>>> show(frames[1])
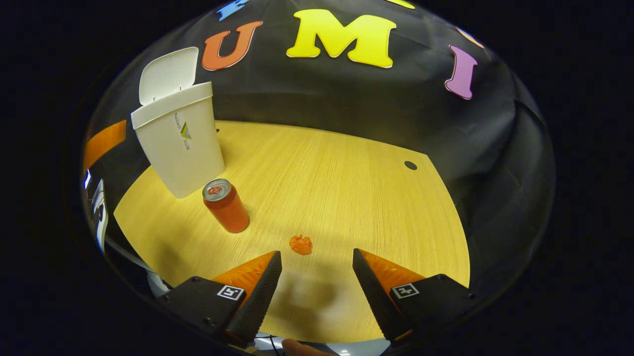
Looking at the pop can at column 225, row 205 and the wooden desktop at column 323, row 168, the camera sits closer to the pop can.
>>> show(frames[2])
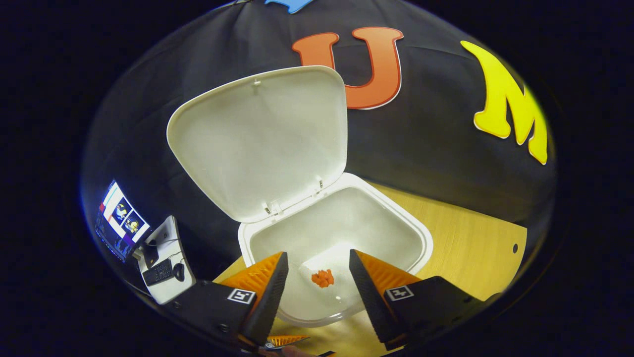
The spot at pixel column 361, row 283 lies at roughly 10.0 centimeters from the camera.
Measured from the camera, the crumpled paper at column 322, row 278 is 34.0 centimeters away.
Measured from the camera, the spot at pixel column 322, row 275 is 34.6 centimeters away.
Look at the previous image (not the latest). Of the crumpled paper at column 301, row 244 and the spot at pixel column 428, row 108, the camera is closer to the crumpled paper at column 301, row 244.
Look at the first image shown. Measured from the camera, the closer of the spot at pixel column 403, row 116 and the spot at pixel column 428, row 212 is the spot at pixel column 428, row 212.
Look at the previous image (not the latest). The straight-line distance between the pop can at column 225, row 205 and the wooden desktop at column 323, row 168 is 29.2 centimeters.
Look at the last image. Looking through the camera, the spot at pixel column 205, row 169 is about 13.8 centimeters away.
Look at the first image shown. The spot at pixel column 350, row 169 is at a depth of 45.0 centimeters.
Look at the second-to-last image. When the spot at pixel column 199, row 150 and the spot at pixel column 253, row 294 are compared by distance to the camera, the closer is the spot at pixel column 253, row 294.
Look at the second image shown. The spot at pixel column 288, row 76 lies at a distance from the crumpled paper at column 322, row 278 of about 45.9 centimeters.
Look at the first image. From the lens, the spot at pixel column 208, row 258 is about 21.3 centimeters away.
